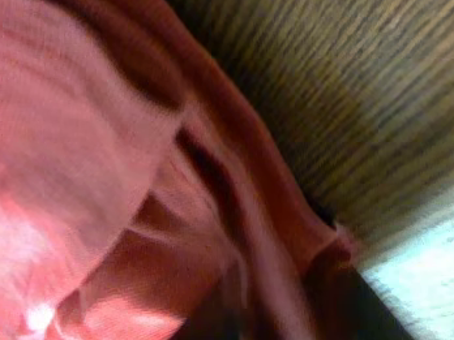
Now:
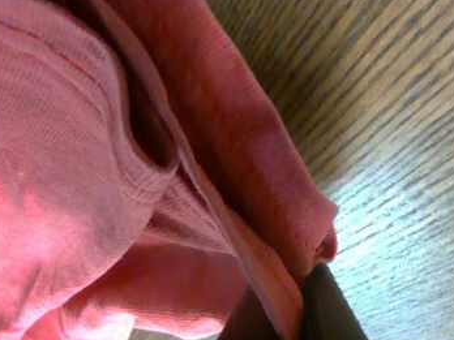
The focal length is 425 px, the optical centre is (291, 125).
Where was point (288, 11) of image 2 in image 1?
[380, 81]
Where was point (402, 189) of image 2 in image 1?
out of view
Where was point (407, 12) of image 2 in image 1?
out of view
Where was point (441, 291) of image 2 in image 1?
out of view
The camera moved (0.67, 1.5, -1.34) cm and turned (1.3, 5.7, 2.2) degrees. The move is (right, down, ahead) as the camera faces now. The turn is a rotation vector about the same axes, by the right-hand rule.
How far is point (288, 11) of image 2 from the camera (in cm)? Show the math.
In image 1: (380, 81)
Lens distortion: small
With the camera's turn undone = (380, 81) rotated by (-1.3, -5.7, -2.2) degrees = (335, 89)
Disparity in y = 89 - 11 = 78 px
Pixels from centre = 89 - 125 = -36 px
Depth = (focal length · move down - pixels from centre · move ahead) / disparity = (425 · 1.5 - (-36) · (-1.34)) / 78 = (637.5 - 48.24) / 78 = 589.26 / 78 = 7.6 cm
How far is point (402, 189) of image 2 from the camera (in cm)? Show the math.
In image 1: out of view, so can't triangulate
Depth by eye ≈ 9.6 cm
